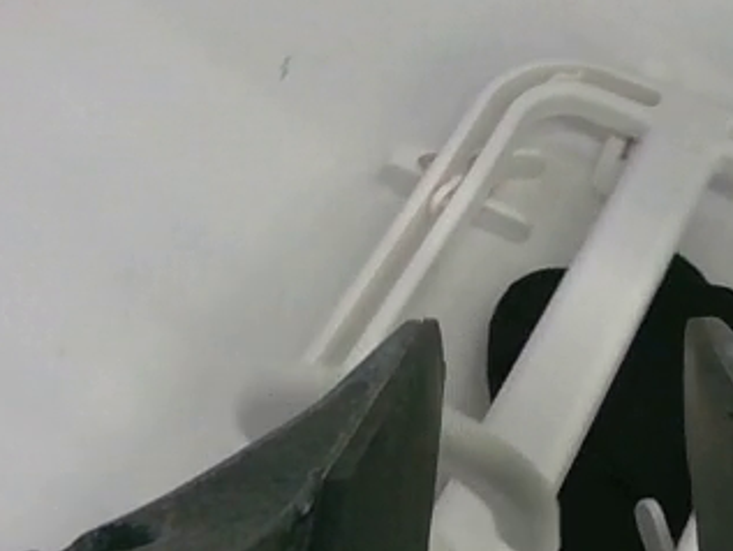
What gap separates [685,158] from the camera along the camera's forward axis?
1.024 ft

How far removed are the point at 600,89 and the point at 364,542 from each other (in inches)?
10.62

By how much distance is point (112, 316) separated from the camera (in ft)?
1.10

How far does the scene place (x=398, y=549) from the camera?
11.3 centimetres

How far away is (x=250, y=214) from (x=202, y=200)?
1.7 cm

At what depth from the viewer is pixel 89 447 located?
31.6 cm

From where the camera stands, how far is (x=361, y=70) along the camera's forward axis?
14.59 inches

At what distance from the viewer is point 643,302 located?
11.39 inches

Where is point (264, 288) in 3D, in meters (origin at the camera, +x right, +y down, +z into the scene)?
(-0.031, 0.004, 0.335)

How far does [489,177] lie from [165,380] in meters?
0.12

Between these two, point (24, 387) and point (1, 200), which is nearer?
point (24, 387)

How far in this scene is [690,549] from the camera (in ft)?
0.89

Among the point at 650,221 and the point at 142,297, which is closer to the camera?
the point at 650,221

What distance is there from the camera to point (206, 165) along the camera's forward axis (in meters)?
0.36

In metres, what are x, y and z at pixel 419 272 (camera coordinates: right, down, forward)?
(0.018, -0.001, 0.325)

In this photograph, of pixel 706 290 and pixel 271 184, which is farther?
pixel 271 184

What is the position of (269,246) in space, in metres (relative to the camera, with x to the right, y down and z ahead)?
(-0.030, -0.010, 0.341)

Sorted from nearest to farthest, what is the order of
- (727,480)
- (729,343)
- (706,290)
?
(727,480) < (729,343) < (706,290)

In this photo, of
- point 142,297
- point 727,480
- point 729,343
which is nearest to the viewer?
point 727,480

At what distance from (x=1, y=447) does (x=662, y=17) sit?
0.890 ft

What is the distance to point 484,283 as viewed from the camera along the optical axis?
0.33 meters

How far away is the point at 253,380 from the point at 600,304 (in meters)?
0.11

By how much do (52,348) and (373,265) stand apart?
0.326 ft
